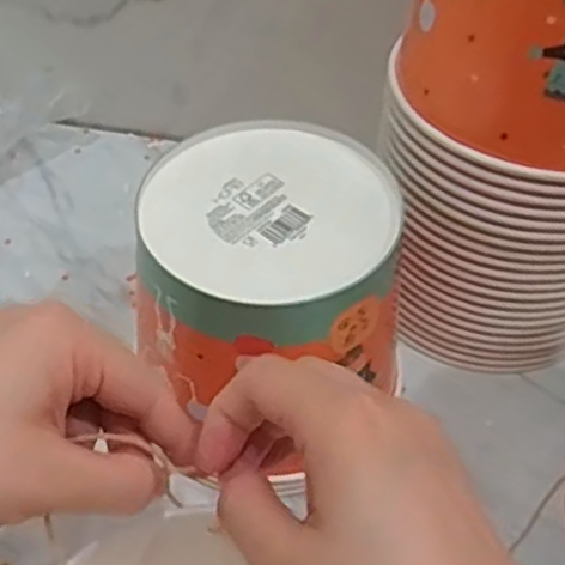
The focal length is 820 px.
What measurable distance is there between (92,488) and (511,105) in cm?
26.3

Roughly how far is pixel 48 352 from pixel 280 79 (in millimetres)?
396

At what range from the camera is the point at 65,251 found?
59.1 centimetres

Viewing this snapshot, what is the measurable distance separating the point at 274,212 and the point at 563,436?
0.23m

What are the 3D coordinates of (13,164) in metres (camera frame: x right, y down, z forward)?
(-0.215, -0.093, 0.645)

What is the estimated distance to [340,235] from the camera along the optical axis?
1.337ft

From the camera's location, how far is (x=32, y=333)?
263 mm

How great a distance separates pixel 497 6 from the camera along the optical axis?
383mm

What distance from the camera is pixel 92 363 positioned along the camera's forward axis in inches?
10.72

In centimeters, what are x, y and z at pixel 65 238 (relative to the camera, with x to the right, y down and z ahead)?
(-16.2, -3.2, 59.9)

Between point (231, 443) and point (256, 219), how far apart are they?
0.15 meters

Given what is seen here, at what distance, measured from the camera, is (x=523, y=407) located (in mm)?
514

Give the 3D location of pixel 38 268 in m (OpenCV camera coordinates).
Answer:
(-0.175, -0.009, 0.577)

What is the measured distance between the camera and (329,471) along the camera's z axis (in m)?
0.25

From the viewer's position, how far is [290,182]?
0.43 m

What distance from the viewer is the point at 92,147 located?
659 mm

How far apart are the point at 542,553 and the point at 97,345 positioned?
30.0cm
